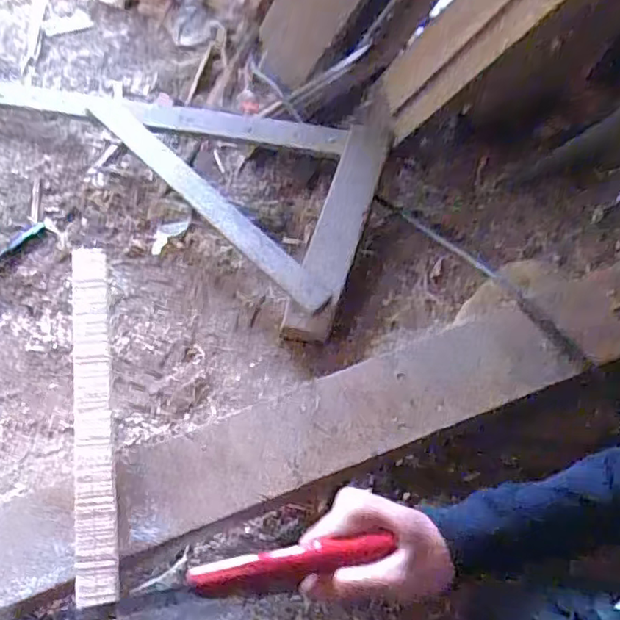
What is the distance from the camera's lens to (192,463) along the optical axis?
1.653ft

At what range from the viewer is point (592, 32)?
78.4cm

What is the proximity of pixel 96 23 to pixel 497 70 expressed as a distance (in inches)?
30.88

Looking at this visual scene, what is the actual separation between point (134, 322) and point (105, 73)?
22.24 inches

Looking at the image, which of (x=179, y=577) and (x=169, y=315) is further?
(x=169, y=315)

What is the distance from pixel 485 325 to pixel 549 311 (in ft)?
0.23

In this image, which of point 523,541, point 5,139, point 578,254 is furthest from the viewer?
point 5,139

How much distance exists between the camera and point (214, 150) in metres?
0.97

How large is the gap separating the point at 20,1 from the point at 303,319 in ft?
3.26

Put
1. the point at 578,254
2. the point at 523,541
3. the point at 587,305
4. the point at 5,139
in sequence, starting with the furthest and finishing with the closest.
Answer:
1. the point at 5,139
2. the point at 578,254
3. the point at 587,305
4. the point at 523,541

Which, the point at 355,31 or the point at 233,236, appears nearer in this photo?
the point at 233,236

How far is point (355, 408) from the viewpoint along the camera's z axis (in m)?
0.56

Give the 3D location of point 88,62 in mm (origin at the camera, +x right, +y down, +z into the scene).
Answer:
(-411, -446, 1101)

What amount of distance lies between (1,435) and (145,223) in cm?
39.2

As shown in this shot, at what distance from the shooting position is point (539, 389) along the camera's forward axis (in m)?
0.60

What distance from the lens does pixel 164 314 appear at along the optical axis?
77.9 cm

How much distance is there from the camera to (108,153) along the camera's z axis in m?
0.96

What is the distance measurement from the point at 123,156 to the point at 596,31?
62.7 centimetres

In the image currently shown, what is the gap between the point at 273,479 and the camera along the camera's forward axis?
50.6 cm

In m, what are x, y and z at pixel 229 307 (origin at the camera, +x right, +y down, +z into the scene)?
(-0.111, -0.001, 0.795)

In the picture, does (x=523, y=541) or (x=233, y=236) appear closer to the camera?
(x=523, y=541)

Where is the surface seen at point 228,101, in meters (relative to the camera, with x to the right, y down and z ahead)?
(-0.149, -0.348, 1.069)

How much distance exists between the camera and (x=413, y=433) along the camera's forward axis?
550mm
